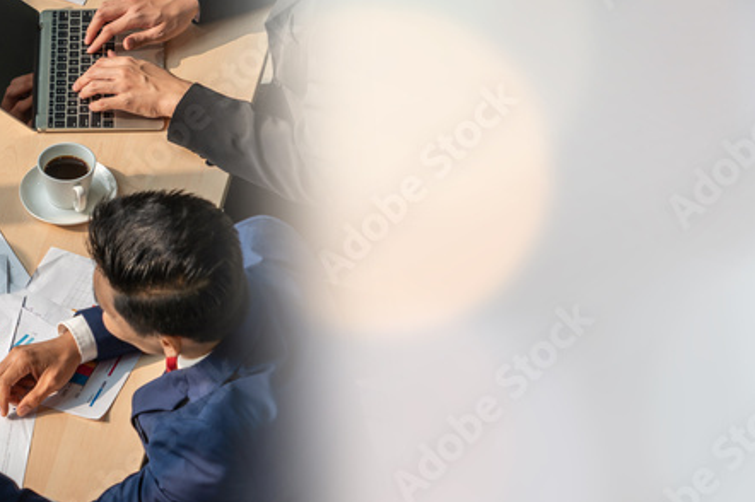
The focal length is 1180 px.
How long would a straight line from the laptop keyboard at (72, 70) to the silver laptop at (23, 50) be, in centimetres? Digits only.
8.4

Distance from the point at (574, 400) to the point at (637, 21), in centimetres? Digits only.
17.8

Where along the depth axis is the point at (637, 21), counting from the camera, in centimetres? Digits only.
54.6

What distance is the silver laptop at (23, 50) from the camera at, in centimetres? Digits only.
188.3

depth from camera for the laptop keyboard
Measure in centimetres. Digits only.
189.2

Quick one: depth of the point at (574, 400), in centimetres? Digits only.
54.9

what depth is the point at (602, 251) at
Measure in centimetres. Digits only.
55.0

